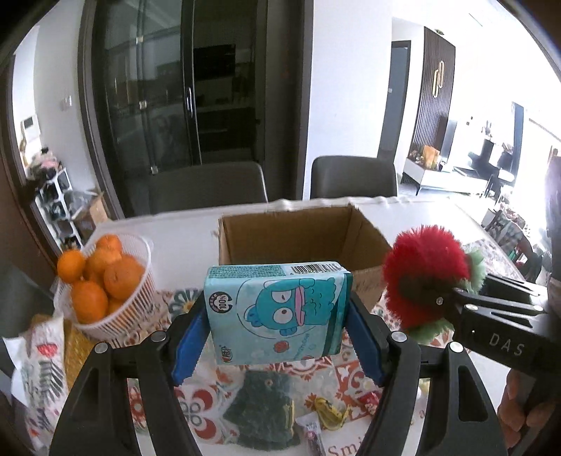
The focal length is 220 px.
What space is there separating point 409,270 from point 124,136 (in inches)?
67.73

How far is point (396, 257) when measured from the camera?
129mm

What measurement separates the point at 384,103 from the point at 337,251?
1420 millimetres

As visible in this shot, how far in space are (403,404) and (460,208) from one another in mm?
1046

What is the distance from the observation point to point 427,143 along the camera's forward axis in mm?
2220

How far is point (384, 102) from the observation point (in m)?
1.190

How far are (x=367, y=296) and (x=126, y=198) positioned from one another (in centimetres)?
182.2

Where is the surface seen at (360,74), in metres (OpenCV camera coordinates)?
(0.550, -1.088, 1.046)

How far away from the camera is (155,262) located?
1.473ft

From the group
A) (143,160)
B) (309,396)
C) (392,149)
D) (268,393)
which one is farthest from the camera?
(392,149)

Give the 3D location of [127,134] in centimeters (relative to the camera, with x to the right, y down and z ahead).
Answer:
(-107.0, -73.9, 112.2)

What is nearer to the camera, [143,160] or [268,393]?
[268,393]

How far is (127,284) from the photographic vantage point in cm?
28.3

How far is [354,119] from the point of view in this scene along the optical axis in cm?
126.7

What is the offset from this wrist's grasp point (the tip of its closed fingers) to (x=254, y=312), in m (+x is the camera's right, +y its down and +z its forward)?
(-0.010, -0.002, -0.039)

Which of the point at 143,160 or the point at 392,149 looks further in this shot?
the point at 392,149

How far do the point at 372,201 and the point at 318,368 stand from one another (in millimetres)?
574

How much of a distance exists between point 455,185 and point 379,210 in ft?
9.207

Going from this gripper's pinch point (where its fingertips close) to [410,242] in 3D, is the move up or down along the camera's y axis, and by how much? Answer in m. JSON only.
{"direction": "up", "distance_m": 0.032}

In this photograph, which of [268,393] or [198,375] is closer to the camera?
[268,393]

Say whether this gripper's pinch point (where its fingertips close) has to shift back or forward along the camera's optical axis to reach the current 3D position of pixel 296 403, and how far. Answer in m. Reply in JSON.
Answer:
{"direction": "forward", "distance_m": 0.114}

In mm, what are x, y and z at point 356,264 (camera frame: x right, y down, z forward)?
(144, 47, 376)

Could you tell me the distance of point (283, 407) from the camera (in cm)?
21.2

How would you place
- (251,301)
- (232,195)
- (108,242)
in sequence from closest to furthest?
(251,301), (108,242), (232,195)

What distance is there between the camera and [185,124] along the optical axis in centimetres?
119.9

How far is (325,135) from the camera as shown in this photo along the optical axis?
132.3 centimetres

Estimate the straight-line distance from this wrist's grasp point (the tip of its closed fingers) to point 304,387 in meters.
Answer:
0.234
